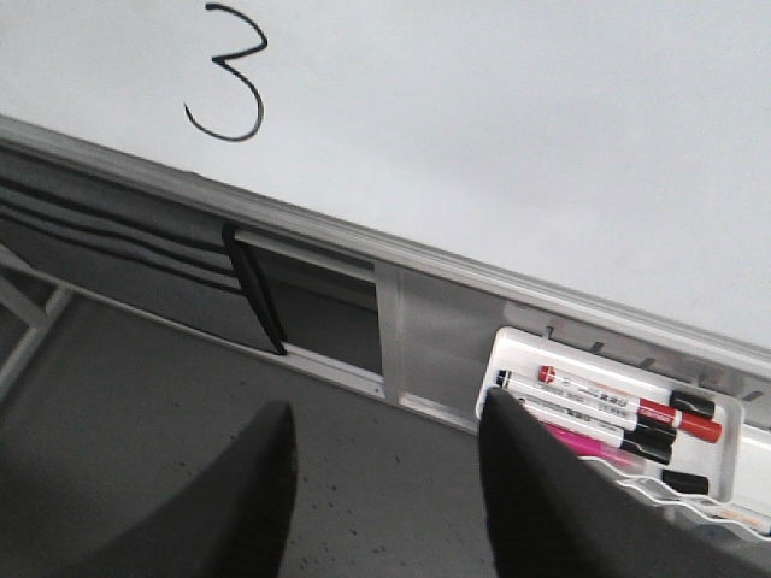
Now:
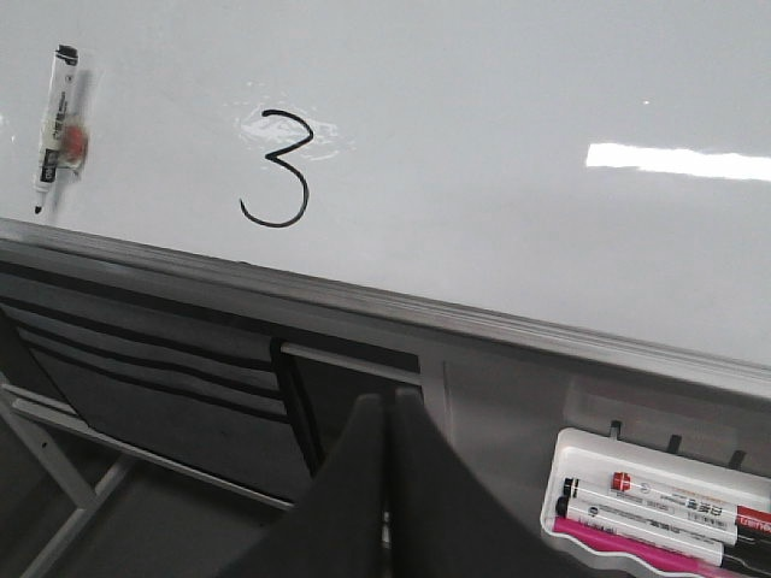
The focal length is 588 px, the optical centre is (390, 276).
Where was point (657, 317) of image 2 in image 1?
[604, 274]
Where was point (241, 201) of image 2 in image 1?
[186, 106]
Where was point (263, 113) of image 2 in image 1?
[206, 7]
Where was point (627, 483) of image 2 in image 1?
[551, 376]
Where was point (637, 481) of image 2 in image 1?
[561, 374]
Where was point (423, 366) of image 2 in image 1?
[377, 270]
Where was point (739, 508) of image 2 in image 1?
[641, 401]
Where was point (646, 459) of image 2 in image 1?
[571, 355]
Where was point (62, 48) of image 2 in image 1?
out of view
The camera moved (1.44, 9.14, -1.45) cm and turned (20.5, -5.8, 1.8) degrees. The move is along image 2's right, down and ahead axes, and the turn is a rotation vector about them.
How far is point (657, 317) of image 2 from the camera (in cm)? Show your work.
Match in image 1: (604, 274)
Lens distortion: small
With the camera's turn undone = (604, 274) rotated by (-20.5, 5.8, -1.8) degrees = (695, 490)
Shift in y = 490 − 317 = 173 px
Pixels from centre = 490 − 276 = 214 px
Depth = (focal length × move down − pixels from centre × move ahead) / shift = (588 × 9.14 − 214 × (-1.45)) / 173 = (5374.32 − (-310.3)) / 173 = 5684.62 / 173 = 32.9 cm
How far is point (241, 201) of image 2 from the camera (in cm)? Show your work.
Match in image 1: (186, 106)
Lens distortion: small
With the camera's turn undone = (186, 106) rotated by (-20.5, 5.8, -1.8) degrees = (255, 328)
Shift in y = 328 − 201 = 127 px
Pixels from centre = 328 − 276 = 52 px
Depth = (focal length × move down − pixels from centre × move ahead) / shift = (588 × 9.14 − 52 × (-1.45)) / 127 = (5374.32 − (-75.4)) / 127 = 5449.72 / 127 = 42.9 cm
